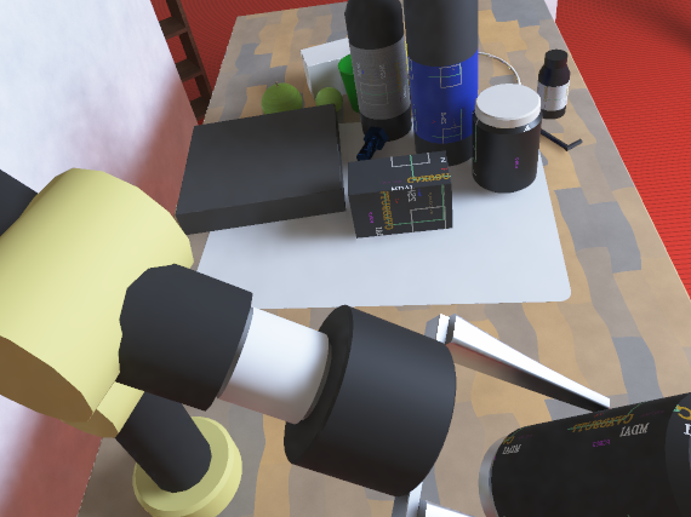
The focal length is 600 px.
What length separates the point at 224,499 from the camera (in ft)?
1.786

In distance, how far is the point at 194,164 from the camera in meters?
0.854

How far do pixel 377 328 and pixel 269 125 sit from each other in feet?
2.230

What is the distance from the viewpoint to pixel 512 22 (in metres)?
1.073

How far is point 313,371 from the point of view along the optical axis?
0.257 meters

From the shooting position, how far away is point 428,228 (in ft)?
2.449

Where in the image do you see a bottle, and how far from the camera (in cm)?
[553,84], 82.3 cm

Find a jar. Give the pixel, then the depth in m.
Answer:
[651, 486], 0.252 m

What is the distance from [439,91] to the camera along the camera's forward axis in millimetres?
742

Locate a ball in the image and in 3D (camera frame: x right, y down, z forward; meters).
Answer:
[330, 97], at (-0.023, -0.250, 0.925)

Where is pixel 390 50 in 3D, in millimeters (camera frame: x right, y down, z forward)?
(60, -275, 784)

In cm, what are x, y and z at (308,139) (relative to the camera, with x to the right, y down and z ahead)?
(-5.2, -17.0, 85.3)

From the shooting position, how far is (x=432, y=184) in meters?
0.696

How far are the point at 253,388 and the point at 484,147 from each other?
555 mm

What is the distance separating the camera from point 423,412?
0.827 feet

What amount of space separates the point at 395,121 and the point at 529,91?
20.8cm
